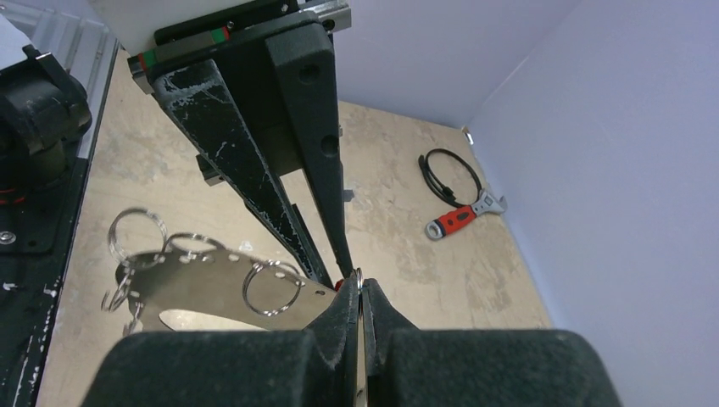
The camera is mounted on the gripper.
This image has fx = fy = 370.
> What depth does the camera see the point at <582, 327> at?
64.1 cm
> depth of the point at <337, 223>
16.7 cm
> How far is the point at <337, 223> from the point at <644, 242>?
61.0 cm
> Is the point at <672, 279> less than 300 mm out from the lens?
No
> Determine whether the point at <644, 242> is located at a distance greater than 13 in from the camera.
Yes
